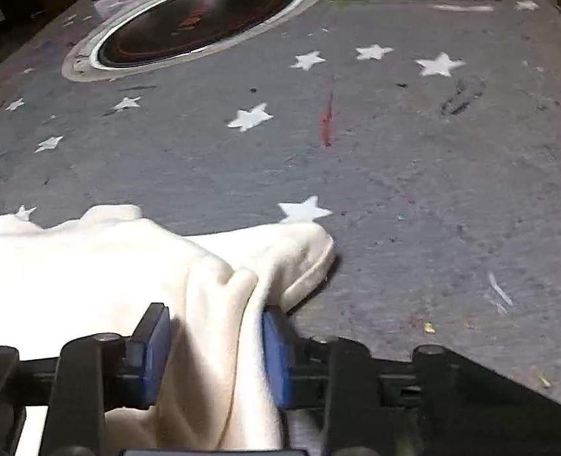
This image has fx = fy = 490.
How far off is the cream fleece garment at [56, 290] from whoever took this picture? Approx. 0.177 m.
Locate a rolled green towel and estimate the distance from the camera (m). I don't see a rolled green towel.
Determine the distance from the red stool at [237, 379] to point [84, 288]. The camera can't see the red stool from here.
